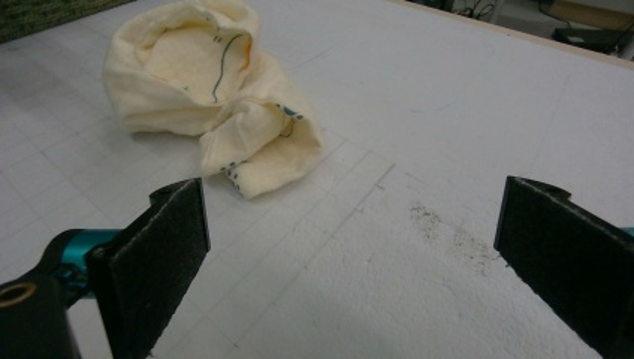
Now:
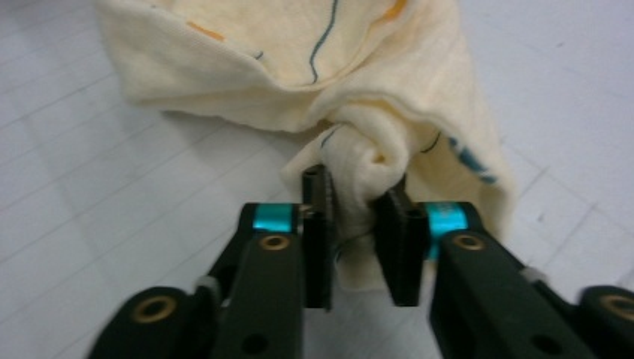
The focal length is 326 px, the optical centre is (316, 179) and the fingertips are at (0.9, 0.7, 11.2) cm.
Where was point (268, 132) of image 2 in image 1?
[196, 137]
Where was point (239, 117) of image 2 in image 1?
[179, 128]
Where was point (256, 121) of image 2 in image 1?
[189, 130]
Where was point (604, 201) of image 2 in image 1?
[375, 148]
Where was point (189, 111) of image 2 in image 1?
[151, 127]
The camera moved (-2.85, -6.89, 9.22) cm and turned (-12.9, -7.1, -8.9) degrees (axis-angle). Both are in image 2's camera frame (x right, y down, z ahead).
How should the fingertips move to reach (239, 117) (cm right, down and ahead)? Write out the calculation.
Match in image 1: (179, 128)
Lens distortion: small
Without the rotation = (179, 128) rotated by (12.9, 7.1, 8.9) degrees = (232, 34)
Disparity in y = 34 − 117 = -83 px
Pixels from centre = 34 − 179 = -145 px
Depth = (focal length × move down − pixels from centre × move ahead) / disparity = (326 × (-6.89) − (-145) × 9.22) / (-83) = (-2246.14 − (-1336.9)) / (-83) = -909.24 / (-83) = 11.0 cm
Right of the camera = (x − centre x) × depth / focal length = (239 − 316) × 11.0 / 326 = -2.6 cm
Down from the camera = (y − centre y) × depth / focal length = (117 − 179) × 11.0 / 326 = -2.1 cm
Offset = (right, down, depth) − fingertips = (-2.6, -2.1, 11.0) − (0.9, 0.7, 11.2) = (-3.5, -2.8, -0.2) cm
Would closing now pinch that exact spot? no
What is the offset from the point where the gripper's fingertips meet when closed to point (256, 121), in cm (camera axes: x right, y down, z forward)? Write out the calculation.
Match in image 1: (189, 130)
Lens distortion: small
Without the rotation = (189, 130) rotated by (12.9, 7.1, 8.9) degrees = (242, 38)
Disparity in y = 38 − 121 = -83 px
Pixels from centre = 38 − 179 = -141 px
Depth = (focal length × move down − pixels from centre × move ahead) / disparity = (326 × (-6.89) − (-141) × 9.22) / (-83) = (-2246.14 − (-1300.02)) / (-83) = -946.12 / (-83) = 11.4 cm
Right of the camera = (x − centre x) × depth / focal length = (256 − 316) × 11.4 / 326 = -2.1 cm
Down from the camera = (y − centre y) × depth / focal length = (121 − 179) × 11.4 / 326 = -2.0 cm
Offset = (right, down, depth) − fingertips = (-2.1, -2.0, 11.4) − (0.9, 0.7, 11.2) = (-3.0, -2.7, 0.2) cm
Would closing now pinch that exact spot? no
